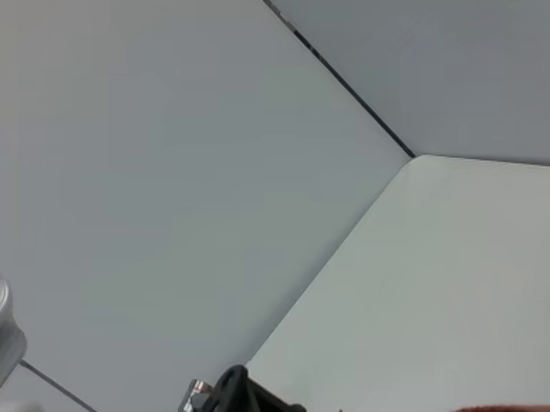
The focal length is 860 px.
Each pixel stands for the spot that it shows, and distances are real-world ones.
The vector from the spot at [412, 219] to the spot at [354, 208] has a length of 10cm.
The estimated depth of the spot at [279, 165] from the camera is 86cm.
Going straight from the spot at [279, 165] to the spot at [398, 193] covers 12cm.
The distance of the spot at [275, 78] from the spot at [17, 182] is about 26cm.
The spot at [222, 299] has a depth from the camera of 86cm.
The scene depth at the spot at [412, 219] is 81cm.
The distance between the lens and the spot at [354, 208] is 90cm.
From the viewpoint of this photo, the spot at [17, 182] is 76cm away.
